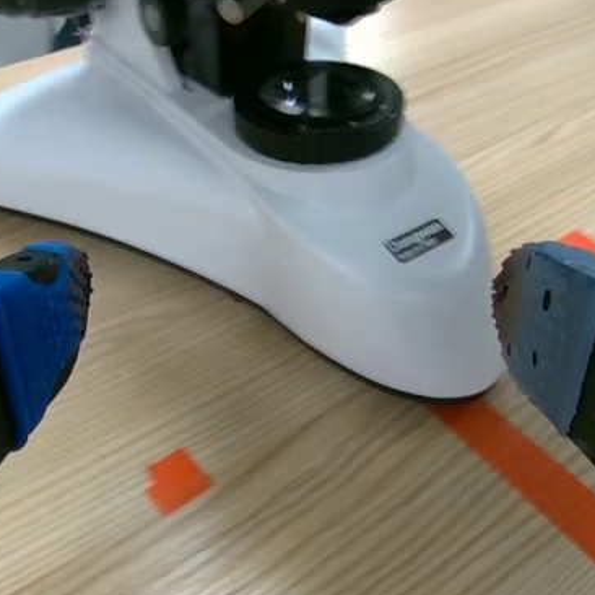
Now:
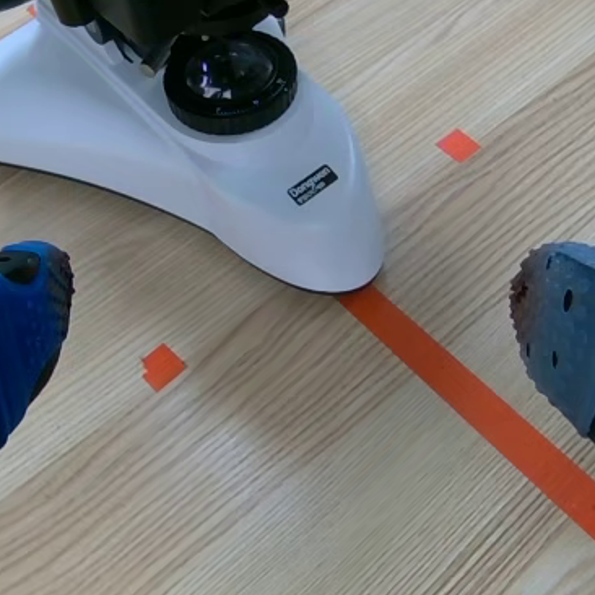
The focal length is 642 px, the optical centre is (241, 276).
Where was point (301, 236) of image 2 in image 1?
[402, 305]
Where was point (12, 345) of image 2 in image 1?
on the gripper
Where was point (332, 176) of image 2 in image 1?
[445, 234]
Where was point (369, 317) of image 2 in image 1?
[484, 443]
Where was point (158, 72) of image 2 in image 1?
[226, 98]
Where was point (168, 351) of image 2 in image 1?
[187, 460]
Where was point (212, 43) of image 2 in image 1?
[298, 66]
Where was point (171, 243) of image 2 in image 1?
[208, 321]
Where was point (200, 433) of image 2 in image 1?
[224, 590]
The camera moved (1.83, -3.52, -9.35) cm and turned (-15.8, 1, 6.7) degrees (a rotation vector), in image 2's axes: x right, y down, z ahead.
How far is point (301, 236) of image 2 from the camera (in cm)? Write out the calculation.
Match in image 1: (402, 305)
Lens distortion: small
With the camera's turn undone = (402, 305) rotated by (15.8, -1, -6.7) degrees = (387, 107)
Shift in y = 107 − 236 = -129 px
Pixels from centre = 107 − 276 = -169 px
Depth = (focal length × move down − pixels from centre × move ahead) / shift = (642 × (-3.52) − (-169) × (-9.35)) / (-129) = (-2259.84 − 1580.15) / (-129) = -3839.99 / (-129) = 29.8 cm
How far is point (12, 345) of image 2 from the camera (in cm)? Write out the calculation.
Match in image 1: it moves with the camera, so can't triangulate
Depth ≈ 10.1 cm
